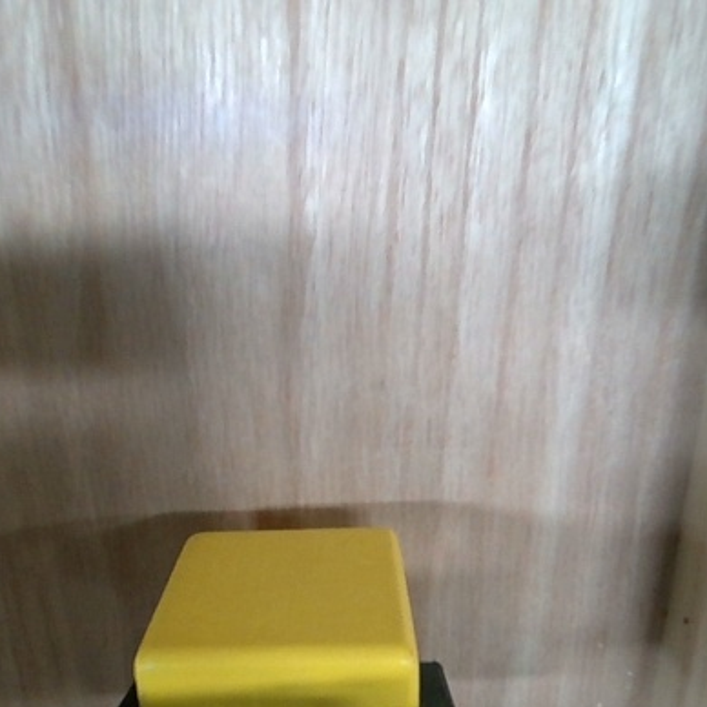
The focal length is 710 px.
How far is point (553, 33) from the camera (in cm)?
14.1
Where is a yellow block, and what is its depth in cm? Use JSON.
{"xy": [279, 656], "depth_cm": 12.1}
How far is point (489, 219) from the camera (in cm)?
15.6
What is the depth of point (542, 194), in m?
0.153
